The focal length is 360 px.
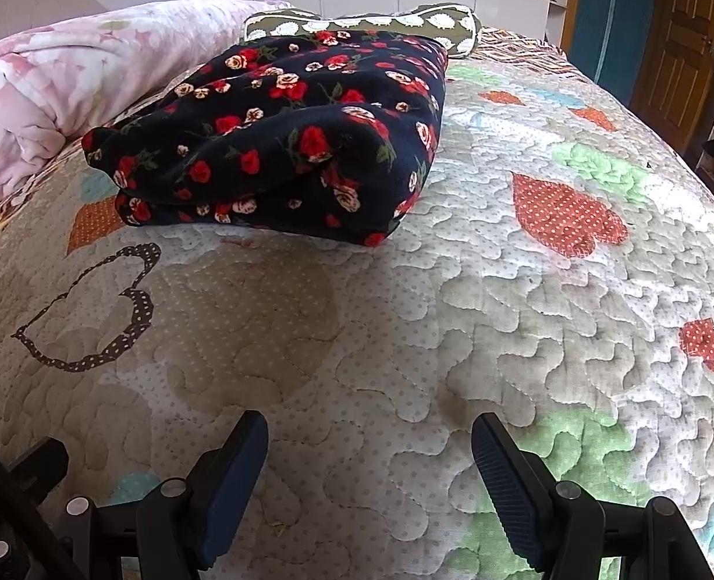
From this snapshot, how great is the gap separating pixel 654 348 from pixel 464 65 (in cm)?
55.4

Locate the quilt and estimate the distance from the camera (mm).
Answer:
[550, 328], 152 mm

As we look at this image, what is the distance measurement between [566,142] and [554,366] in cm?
24.5

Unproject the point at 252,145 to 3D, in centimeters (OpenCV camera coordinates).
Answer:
(-5.0, -6.9, 15.5)

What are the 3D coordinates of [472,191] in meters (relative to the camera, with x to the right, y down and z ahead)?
(0.077, -0.068, 0.226)

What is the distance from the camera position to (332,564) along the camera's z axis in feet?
0.306

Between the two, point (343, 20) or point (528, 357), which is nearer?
point (528, 357)

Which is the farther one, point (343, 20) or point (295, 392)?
point (343, 20)

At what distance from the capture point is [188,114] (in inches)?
7.07

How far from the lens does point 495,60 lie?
0.568 metres

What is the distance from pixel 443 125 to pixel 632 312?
23.5cm

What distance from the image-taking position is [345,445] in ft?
0.400

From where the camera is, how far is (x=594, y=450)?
4.39 inches

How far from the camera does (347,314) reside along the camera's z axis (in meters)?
0.161

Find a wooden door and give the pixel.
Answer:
[677,20]

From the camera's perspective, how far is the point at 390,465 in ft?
0.384

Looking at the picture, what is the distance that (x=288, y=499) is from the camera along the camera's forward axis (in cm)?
10.8

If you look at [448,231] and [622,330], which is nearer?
[622,330]

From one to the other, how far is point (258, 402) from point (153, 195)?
13.8 cm
